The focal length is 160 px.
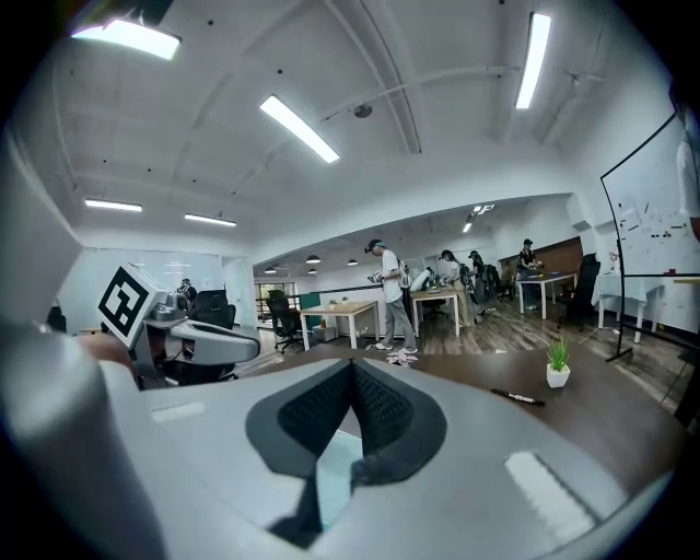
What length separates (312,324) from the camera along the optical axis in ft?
10.249

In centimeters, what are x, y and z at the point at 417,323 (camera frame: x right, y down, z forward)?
(109.6, 78.7, 266.9)

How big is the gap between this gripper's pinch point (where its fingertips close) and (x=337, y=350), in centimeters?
74.1

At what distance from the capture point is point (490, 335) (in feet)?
6.694

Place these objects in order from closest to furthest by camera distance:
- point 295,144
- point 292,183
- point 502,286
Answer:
point 295,144 → point 292,183 → point 502,286

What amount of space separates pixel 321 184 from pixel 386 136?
1741 millimetres

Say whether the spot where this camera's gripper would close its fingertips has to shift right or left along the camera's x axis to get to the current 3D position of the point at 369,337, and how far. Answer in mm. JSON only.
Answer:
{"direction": "right", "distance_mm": 288}

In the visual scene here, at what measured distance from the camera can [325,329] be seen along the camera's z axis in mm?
3019

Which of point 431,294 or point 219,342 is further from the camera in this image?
point 431,294

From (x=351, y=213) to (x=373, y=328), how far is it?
2.207m

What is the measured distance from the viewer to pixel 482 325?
2537 mm

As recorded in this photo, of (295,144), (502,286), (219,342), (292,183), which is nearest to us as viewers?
(219,342)

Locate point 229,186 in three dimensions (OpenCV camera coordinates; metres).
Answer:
(-2.730, -2.001, 2.856)

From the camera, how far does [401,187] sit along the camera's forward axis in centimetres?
264.2

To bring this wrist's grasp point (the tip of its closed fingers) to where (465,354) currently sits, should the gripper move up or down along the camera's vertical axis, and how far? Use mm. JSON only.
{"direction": "down", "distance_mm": 239}

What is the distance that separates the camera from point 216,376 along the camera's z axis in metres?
0.147

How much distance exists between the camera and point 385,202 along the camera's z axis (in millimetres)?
2802

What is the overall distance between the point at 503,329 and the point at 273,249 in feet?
17.522

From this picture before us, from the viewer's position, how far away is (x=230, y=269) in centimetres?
421.9

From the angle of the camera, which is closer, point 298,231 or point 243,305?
point 298,231

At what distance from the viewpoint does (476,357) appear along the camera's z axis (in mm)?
477

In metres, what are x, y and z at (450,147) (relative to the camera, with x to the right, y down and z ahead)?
(1.674, -2.256, 2.170)

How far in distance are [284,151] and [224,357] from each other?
3.415m

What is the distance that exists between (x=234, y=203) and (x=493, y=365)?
507.6 centimetres

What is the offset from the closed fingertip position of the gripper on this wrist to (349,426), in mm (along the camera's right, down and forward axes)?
(-2, 280, 189)

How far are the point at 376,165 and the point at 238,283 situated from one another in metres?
4.757

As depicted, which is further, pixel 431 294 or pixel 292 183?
pixel 292 183
